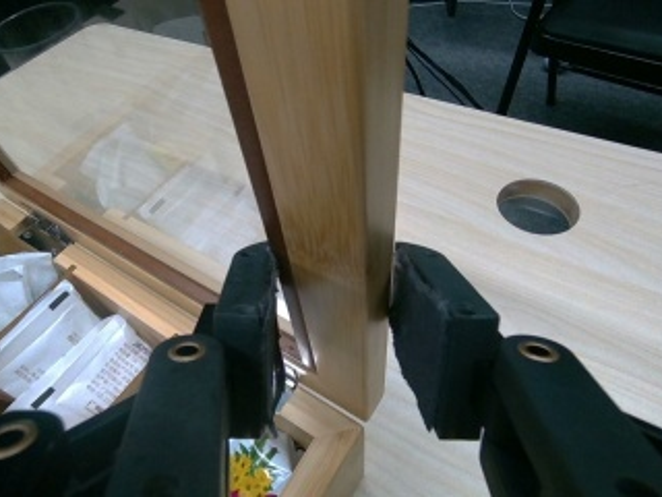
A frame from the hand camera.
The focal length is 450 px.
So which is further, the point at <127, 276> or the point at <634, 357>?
point at <634, 357>
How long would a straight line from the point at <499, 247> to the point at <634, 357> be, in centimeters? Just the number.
8.9
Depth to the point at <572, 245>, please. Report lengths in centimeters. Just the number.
28.6
